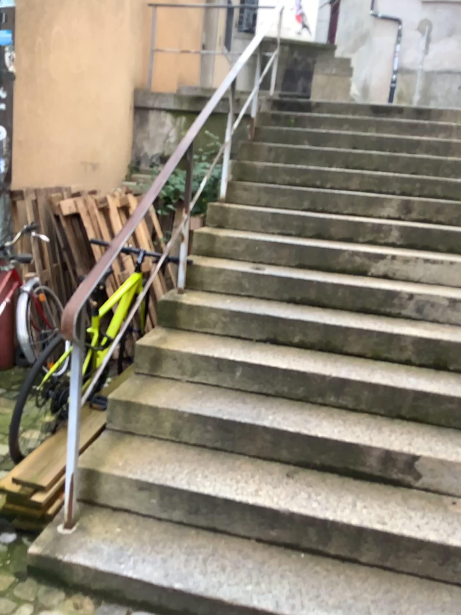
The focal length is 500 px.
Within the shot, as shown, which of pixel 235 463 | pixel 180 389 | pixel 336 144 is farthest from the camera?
pixel 336 144

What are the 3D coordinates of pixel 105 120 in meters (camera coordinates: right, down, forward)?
(-1.19, -1.73, 4.82)

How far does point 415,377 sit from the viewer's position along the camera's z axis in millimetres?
2479

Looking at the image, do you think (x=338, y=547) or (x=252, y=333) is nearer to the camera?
(x=338, y=547)

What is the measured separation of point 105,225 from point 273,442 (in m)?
2.15

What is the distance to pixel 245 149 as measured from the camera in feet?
14.6

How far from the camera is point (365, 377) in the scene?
2457 mm

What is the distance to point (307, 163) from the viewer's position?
440 centimetres

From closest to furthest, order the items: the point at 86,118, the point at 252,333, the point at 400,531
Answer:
the point at 400,531 < the point at 252,333 < the point at 86,118

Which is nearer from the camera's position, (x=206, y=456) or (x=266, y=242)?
(x=206, y=456)

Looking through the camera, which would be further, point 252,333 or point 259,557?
point 252,333

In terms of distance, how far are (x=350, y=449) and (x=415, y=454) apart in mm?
272

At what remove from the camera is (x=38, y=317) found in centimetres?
313

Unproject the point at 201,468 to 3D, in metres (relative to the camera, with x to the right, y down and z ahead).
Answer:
(-0.12, 0.72, 2.15)

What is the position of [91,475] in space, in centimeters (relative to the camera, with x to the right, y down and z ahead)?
(-58, 73, 211)

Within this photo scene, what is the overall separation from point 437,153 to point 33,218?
3285 mm

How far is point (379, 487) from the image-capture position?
2.12 meters

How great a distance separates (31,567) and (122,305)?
1.32 m

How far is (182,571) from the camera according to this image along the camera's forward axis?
5.91 feet

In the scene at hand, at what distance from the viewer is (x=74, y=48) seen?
157 inches

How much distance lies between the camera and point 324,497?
6.64 ft

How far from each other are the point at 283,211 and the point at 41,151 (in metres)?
1.84

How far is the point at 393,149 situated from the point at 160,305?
2.79 meters
